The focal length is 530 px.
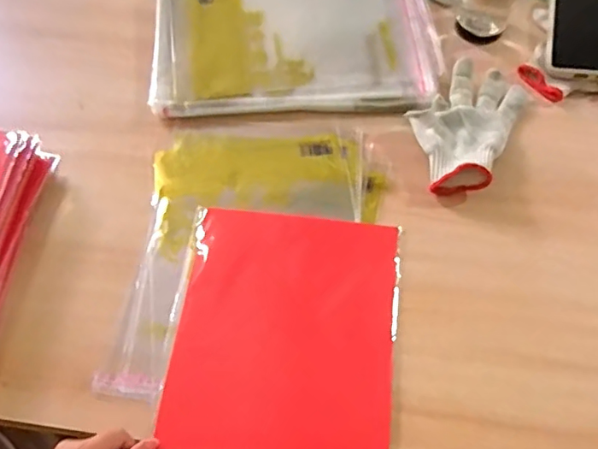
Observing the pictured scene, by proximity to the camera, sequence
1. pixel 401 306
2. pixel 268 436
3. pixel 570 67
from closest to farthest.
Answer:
pixel 268 436, pixel 401 306, pixel 570 67

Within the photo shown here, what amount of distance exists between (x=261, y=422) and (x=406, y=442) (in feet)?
0.43

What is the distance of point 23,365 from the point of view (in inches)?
18.78

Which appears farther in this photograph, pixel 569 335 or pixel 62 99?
pixel 62 99

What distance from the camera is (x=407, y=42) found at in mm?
710

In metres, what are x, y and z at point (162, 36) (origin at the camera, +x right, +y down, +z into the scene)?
(-0.172, -0.231, 0.702)

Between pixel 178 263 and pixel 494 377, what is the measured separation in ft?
1.08

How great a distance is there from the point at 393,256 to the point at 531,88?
0.30 m

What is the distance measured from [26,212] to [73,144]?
108 millimetres

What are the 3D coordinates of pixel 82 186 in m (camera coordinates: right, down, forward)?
(-0.241, -0.038, 0.594)

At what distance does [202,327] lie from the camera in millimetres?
509

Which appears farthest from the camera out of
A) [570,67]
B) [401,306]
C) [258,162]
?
[570,67]

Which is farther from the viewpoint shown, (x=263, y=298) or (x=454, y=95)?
(x=454, y=95)

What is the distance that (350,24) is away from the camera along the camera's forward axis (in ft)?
2.39

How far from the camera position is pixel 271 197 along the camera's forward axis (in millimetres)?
584

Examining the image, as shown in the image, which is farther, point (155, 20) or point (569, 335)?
point (155, 20)

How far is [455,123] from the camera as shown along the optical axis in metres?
0.64

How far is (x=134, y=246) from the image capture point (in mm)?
556

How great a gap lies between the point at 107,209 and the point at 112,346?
159 millimetres

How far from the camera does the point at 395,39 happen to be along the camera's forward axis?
71.3 centimetres

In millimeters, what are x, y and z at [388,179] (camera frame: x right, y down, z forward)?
(99, -47, 605)

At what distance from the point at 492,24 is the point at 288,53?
0.27 m

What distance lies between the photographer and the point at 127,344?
1.626 ft
